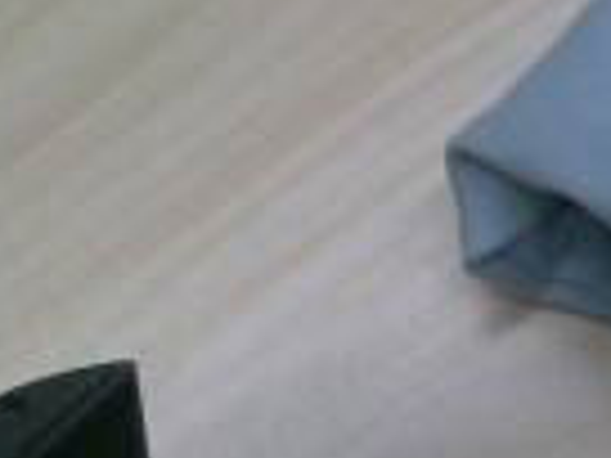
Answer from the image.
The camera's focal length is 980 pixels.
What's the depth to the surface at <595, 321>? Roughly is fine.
~129 mm.
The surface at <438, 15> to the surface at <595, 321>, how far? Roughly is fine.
~60 mm.
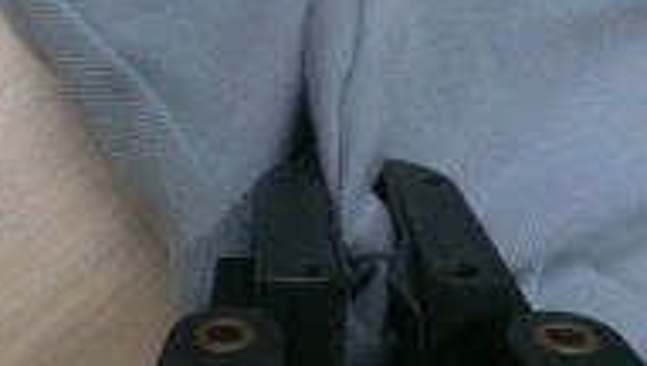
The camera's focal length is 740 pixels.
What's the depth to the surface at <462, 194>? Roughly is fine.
~104 mm.
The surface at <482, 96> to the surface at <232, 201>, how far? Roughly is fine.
~42 mm.
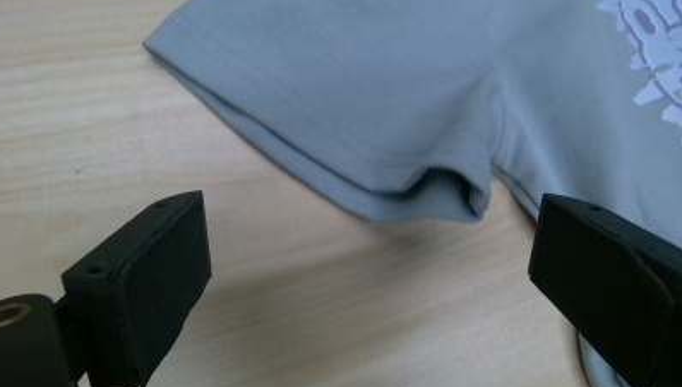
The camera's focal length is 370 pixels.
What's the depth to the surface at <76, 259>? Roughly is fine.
~117 mm.
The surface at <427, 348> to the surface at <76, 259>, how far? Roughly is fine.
~119 mm.
